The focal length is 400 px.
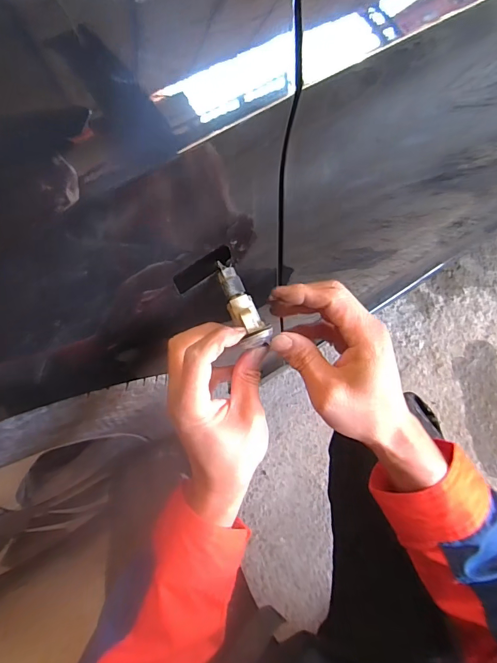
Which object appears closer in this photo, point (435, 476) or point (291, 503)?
point (435, 476)

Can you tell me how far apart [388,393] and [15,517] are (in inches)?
23.23

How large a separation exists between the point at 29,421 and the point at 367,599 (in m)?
0.445

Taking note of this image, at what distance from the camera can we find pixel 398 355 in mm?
1046

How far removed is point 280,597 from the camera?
2.648 ft

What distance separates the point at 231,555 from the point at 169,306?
0.715 feet

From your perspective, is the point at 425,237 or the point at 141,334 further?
the point at 425,237

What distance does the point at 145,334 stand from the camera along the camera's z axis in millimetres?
369

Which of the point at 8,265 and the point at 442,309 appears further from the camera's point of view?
the point at 442,309

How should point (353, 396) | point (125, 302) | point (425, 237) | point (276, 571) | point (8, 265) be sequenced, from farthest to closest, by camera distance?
point (425, 237), point (276, 571), point (125, 302), point (353, 396), point (8, 265)

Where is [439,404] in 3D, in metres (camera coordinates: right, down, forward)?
(0.459, 0.172, 0.974)

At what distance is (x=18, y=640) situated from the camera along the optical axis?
2.538 feet

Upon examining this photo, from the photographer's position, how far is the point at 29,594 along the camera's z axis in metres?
0.788

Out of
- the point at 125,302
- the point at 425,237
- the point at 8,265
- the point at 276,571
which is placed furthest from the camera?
the point at 425,237

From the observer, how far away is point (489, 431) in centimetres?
94.4

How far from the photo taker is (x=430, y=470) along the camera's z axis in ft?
1.068

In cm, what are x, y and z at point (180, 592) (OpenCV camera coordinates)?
(-5.3, 20.0, 31.7)

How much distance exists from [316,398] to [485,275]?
1066 millimetres

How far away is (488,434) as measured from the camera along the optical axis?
94.1 centimetres

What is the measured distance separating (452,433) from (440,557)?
67.9 centimetres

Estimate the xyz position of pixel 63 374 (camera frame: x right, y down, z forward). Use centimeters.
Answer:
(-14.8, 3.4, 31.7)

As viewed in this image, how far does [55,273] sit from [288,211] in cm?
96.7

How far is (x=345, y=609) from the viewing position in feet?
1.678
